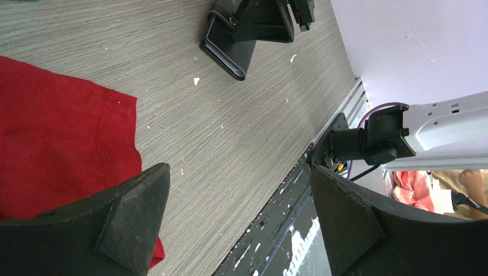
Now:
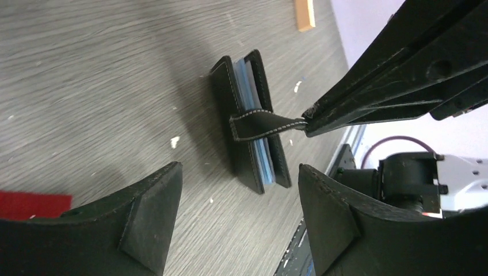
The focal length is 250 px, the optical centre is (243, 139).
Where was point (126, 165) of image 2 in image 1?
[166, 89]
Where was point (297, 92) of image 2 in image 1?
[293, 63]
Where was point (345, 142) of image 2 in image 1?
[340, 111]
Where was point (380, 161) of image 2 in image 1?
[365, 121]
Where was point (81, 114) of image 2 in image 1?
[140, 53]
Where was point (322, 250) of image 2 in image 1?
on the gripper
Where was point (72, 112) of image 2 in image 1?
[135, 51]
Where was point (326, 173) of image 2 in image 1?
[320, 133]
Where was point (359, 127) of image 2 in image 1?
[356, 102]
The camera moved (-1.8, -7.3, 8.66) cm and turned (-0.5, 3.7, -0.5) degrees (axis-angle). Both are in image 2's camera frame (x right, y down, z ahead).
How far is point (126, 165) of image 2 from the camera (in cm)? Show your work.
Match in image 1: (166, 89)
Lens distortion: small
Corrected for the turn = (166, 89) rotated by (0.5, -3.7, 0.5) degrees = (148, 85)
Parallax in y = 85 - 165 = -80 px
Pixels from centre = 85 - 139 = -54 px
Depth = (focal length · move down - pixels from centre · move ahead) / parallax = (250 · (-7.3) - (-54) · 8.66) / (-80) = (-1825 - (-467.64)) / (-80) = -1357.36 / (-80) = 17.0 cm
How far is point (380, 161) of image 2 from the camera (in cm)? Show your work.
Match in image 1: (365, 121)
Lens distortion: small
Corrected for the turn = (365, 121) rotated by (0.5, -3.7, 0.5) degrees = (346, 120)
Parallax in y = 120 - 161 = -41 px
Pixels from centre = 120 - 139 = -19 px
Depth = (focal length · move down - pixels from centre · move ahead) / parallax = (250 · (-7.3) - (-19) · 8.66) / (-41) = (-1825 - (-164.54)) / (-41) = -1660.46 / (-41) = 40.5 cm
